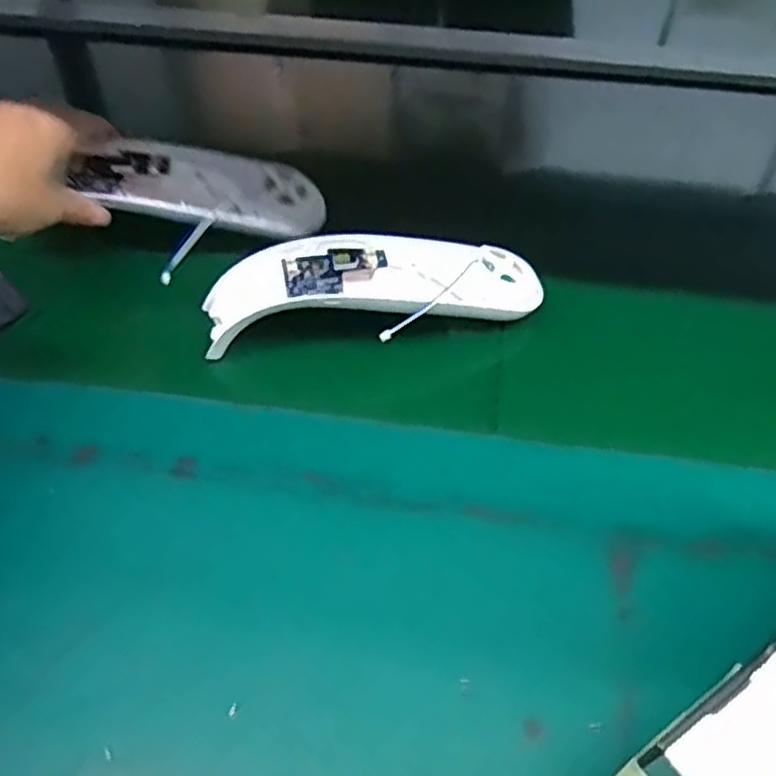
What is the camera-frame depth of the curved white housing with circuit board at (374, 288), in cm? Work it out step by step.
Opposite edges: (202, 309), (536, 272)
True size across the view ~ 19.7 cm
Size in the image = sqrt((536 - 202)**2 + (309 - 272)**2) = 336 px
Focal length ~ 740 px
Distance from the camera = focal length * true size / size in the image = 740 * 19.7 / 336 = 43.4 cm
